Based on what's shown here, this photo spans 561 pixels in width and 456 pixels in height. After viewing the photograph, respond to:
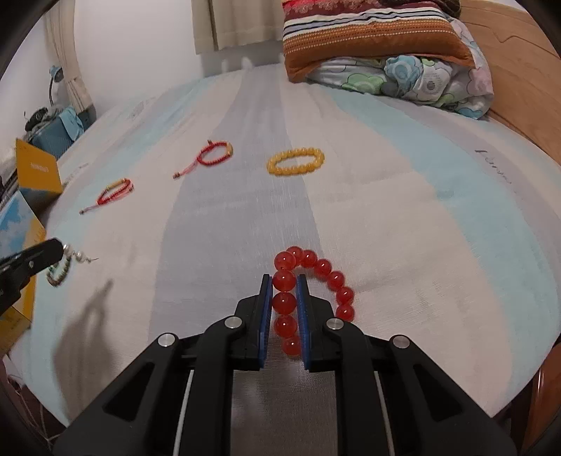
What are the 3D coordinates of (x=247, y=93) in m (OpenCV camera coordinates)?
(-0.128, -0.455, 0.614)

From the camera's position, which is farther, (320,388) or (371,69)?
(371,69)

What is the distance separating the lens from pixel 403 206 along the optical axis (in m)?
0.20

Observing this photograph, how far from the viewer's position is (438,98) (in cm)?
45.7

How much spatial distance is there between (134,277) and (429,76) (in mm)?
793

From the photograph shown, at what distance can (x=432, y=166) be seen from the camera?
246 millimetres

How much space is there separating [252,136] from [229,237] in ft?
0.74

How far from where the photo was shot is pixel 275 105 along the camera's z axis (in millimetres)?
485

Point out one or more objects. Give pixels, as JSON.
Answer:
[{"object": "red round-bead bracelet", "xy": [309, 284]}]

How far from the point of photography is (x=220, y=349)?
0.06 m

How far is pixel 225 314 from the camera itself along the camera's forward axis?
14.6 centimetres

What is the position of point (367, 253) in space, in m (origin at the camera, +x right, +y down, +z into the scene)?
(0.068, 0.020, 0.171)

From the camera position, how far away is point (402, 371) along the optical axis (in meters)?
0.05

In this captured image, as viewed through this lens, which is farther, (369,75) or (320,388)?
(369,75)

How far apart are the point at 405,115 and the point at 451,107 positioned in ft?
1.01

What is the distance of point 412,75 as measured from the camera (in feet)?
1.42

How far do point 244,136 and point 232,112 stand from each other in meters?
0.21

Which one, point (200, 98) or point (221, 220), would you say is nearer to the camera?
point (221, 220)
